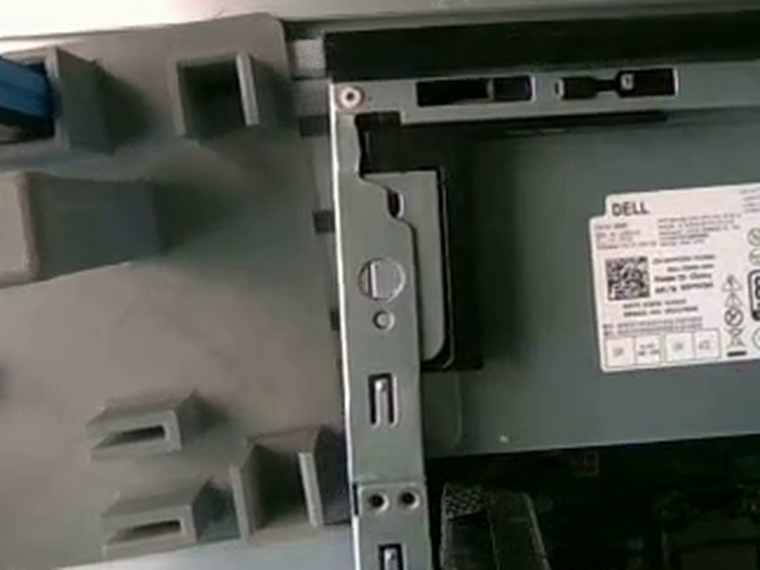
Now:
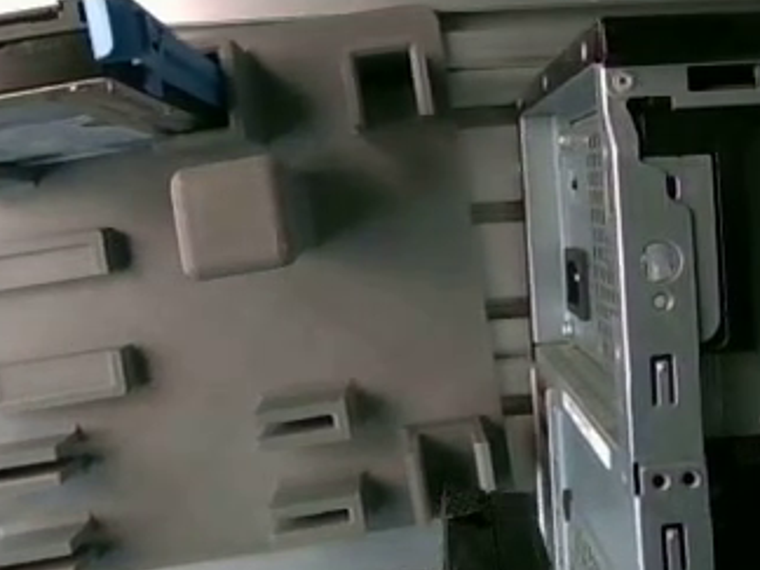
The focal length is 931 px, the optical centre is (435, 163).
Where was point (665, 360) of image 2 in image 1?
[384, 378]
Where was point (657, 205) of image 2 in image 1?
[378, 222]
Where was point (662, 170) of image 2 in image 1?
[384, 187]
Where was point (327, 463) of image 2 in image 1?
[170, 472]
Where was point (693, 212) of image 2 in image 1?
[415, 229]
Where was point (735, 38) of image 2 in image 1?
[465, 52]
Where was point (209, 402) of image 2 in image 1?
[51, 411]
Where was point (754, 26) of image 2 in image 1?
[485, 40]
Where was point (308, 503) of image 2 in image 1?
[140, 513]
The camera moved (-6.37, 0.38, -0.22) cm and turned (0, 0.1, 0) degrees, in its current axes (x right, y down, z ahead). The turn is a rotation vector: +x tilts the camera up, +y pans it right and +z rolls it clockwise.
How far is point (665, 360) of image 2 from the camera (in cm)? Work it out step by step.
In image 1: (384, 378)
Lens distortion: small
With the camera's turn undone = (384, 378) rotated by (0, -0.1, 0) degrees = (382, 378)
Disparity in x = 382 - 665 = -283 px
Pixels from centre = 382 - 435 = -53 px
Depth = (focal length * move right - pixels from centre * move ahead) / disparity = (931 * (-6.37) - (-53) * (-0.22)) / (-283) = (-5930.47 - 11.66) / (-283) = -5942.13 / (-283) = 21.0 cm
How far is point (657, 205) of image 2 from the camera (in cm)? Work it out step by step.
In image 1: (378, 222)
Lens distortion: small
With the camera's turn undone = (378, 222) rotated by (0, -0.1, 0) degrees = (376, 222)
Disparity in x = 376 - 657 = -281 px
Pixels from centre = 376 - 435 = -59 px
Depth = (focal length * move right - pixels from centre * move ahead) / disparity = (931 * (-6.37) - (-59) * (-0.22)) / (-281) = (-5930.47 - 12.98) / (-281) = -5943.45 / (-281) = 21.2 cm
